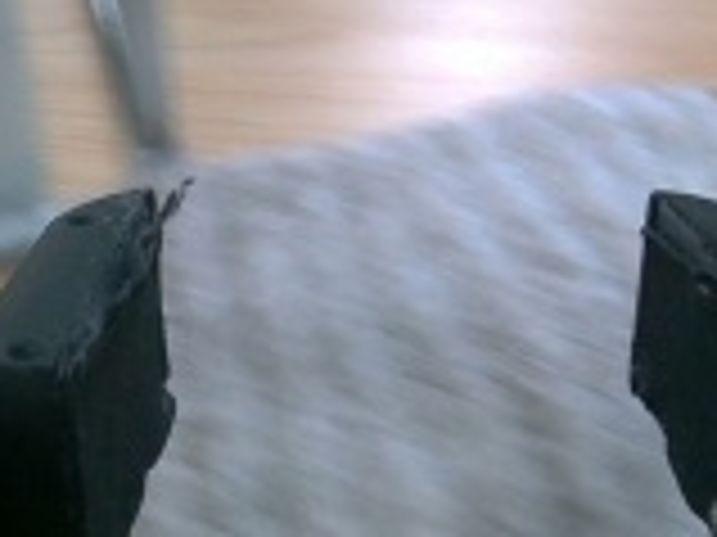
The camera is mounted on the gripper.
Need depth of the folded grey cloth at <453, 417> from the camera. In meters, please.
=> 0.185 m.
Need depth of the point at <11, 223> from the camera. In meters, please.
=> 0.226 m.
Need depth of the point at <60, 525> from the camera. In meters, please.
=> 0.071 m.
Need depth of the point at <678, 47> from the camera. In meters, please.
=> 0.287 m.
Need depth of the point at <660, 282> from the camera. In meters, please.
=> 0.099 m.
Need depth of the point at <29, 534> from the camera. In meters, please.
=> 0.072 m.
